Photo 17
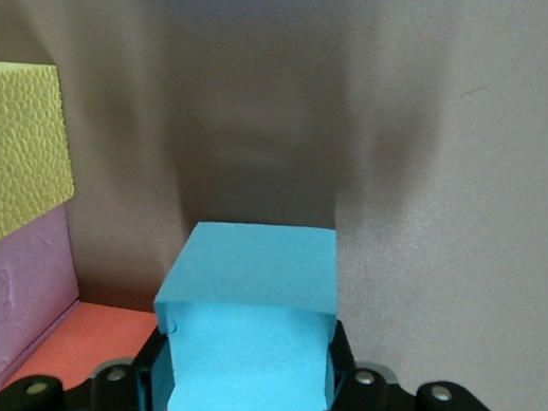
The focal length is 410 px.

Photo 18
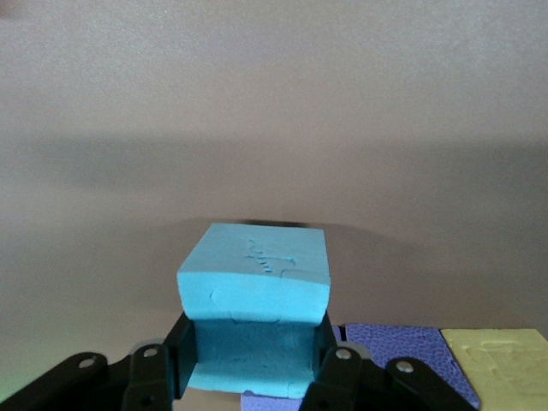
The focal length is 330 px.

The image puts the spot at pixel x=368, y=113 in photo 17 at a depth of 0.157 m.
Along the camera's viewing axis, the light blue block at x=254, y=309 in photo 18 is 0.134 m out.
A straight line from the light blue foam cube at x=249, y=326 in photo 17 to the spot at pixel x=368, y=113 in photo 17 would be 0.090 m long.
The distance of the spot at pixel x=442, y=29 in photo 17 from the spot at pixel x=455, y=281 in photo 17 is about 0.104 m.
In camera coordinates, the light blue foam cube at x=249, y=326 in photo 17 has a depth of 0.134 m.
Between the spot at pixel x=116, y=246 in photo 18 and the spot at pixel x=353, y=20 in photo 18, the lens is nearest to the spot at pixel x=353, y=20 in photo 18.
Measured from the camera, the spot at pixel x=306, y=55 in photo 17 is 0.152 m away.
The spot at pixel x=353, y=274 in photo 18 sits 0.210 m from the camera.
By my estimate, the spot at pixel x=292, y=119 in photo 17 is 0.163 m from the camera.
